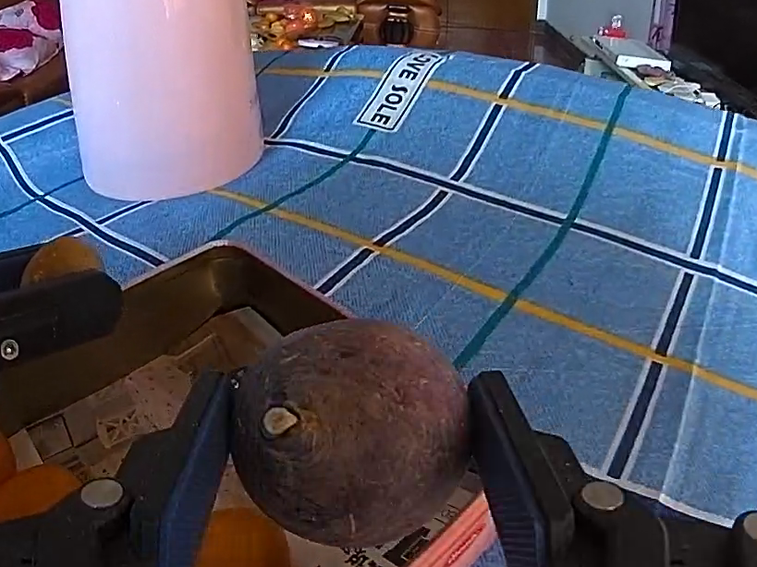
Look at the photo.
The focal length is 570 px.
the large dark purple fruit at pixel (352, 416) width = 1.7 inches
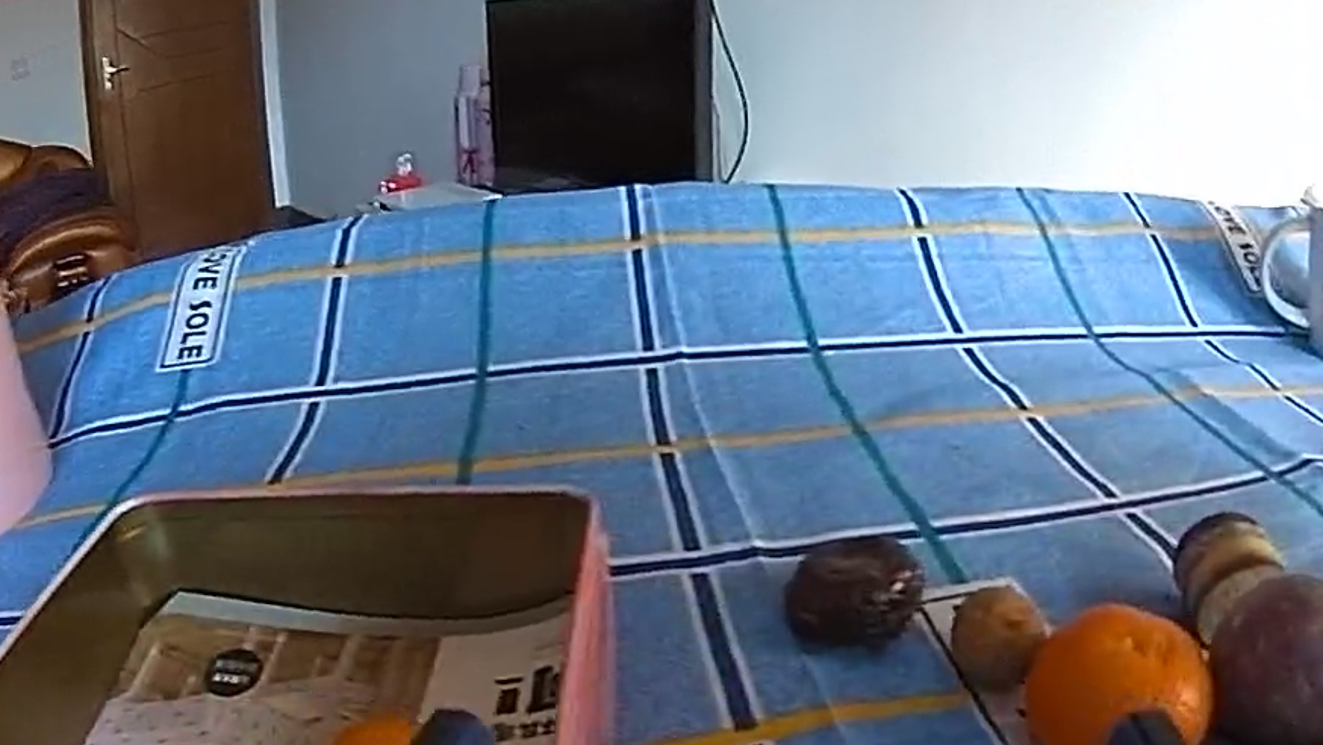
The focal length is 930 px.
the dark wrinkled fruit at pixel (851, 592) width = 1.5 inches
